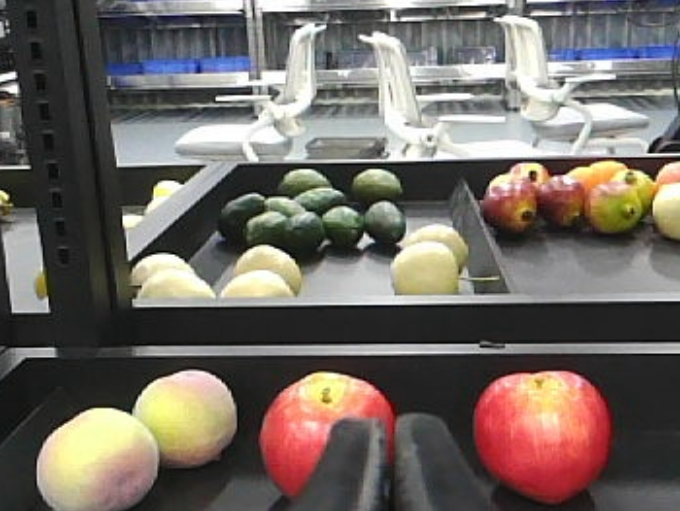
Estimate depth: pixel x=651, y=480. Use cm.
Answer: ~70.5 centimetres.
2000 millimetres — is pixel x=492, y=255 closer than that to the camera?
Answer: Yes.
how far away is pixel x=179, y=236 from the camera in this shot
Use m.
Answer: ~1.263 metres.
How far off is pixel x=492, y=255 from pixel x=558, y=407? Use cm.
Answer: ~46.5 centimetres.
